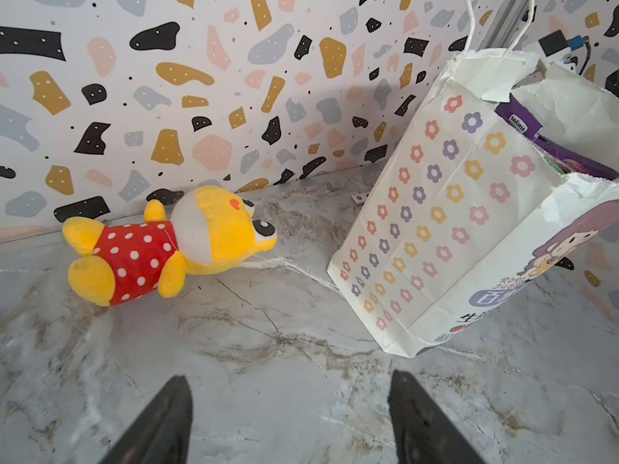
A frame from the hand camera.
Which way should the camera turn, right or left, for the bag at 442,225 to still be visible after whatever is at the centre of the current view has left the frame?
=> right
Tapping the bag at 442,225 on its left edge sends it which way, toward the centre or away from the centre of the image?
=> away from the centre
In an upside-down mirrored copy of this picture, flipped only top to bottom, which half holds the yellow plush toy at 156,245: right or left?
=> left
